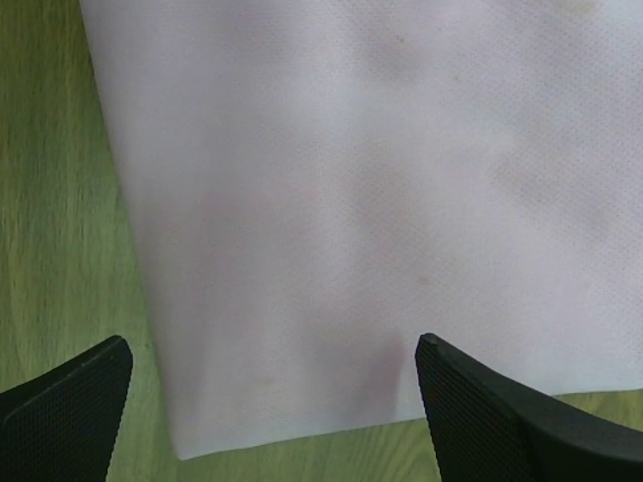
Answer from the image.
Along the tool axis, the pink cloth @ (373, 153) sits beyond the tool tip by 0.063 m.
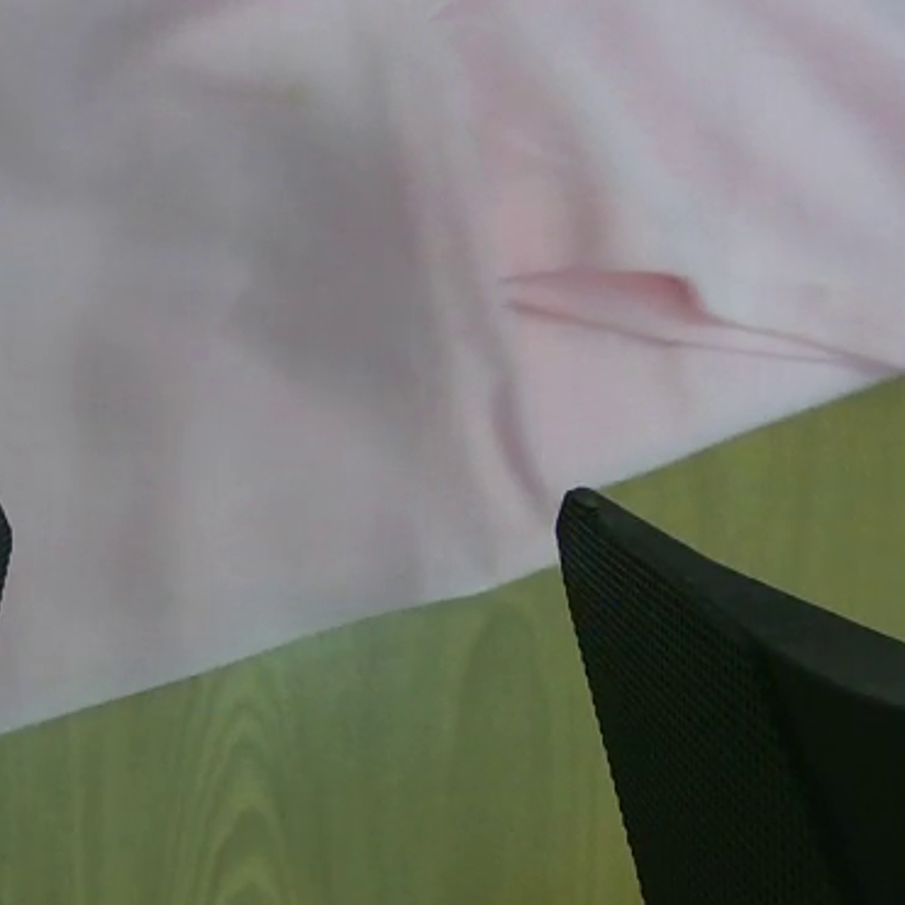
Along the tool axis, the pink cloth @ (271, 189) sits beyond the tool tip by 0.100 m.
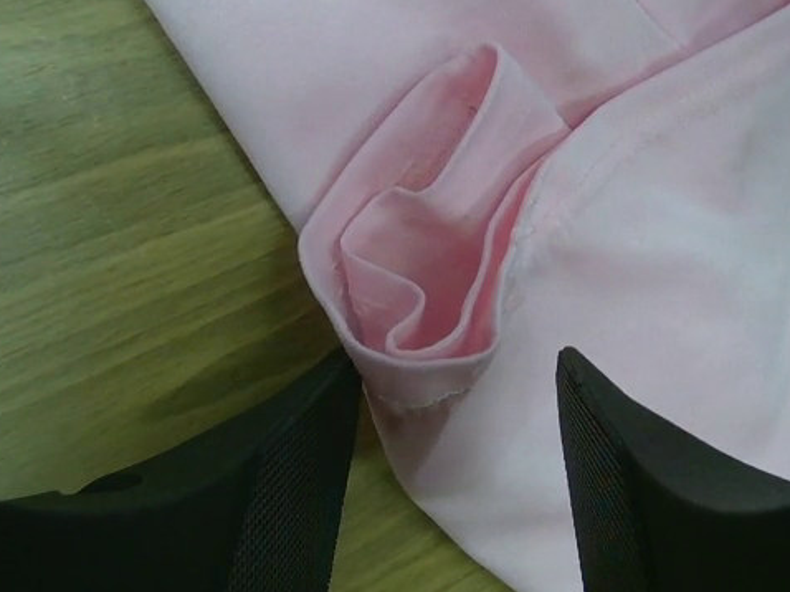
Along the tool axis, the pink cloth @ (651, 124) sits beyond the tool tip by 0.066 m.
